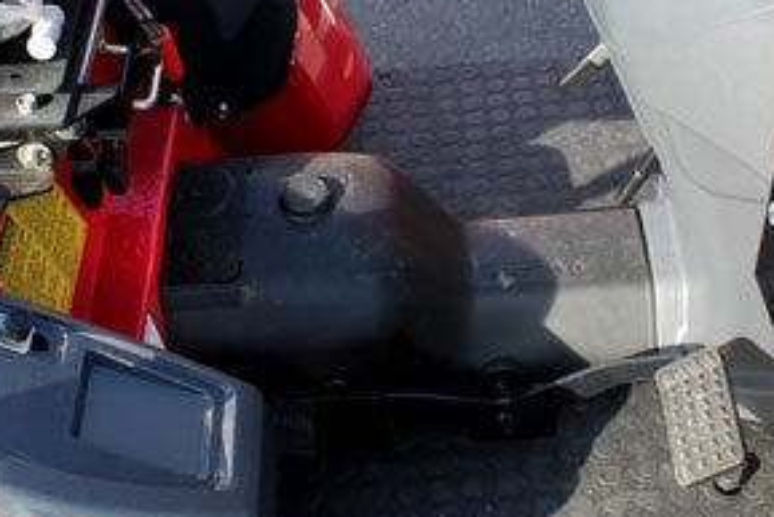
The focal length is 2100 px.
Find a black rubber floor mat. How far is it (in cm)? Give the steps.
Position in the image: (504, 137)
Edges: (360, 121), (644, 154)
Size in pixels = sqrt((644 - 360)**2 + (154 - 121)**2) = 286 px
True size ~ 32.0 cm
Depth = focal length * true size / size in pixels = 2100 * 32.0 / 286 = 235.0 cm
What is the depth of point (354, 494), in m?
1.944
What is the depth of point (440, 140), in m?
2.364
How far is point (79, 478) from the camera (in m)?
1.542
